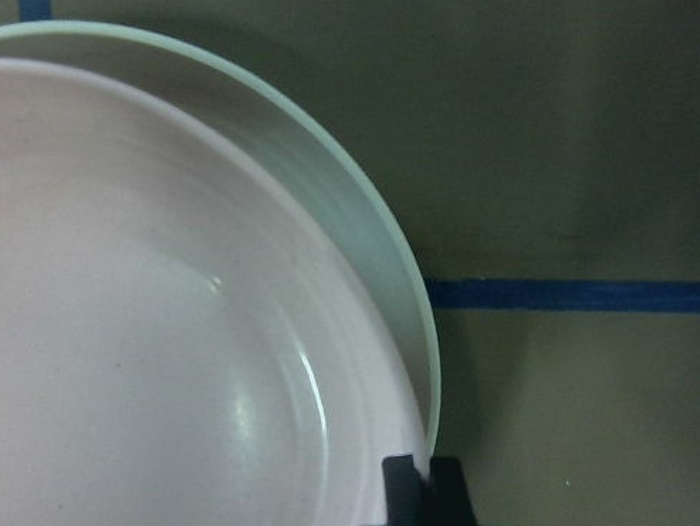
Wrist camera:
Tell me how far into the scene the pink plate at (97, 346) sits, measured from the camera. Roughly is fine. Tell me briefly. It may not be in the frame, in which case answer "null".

The camera is 21 cm from the pink plate at (97, 346).

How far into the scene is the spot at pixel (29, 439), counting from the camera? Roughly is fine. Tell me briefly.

I'd estimate 22 cm.

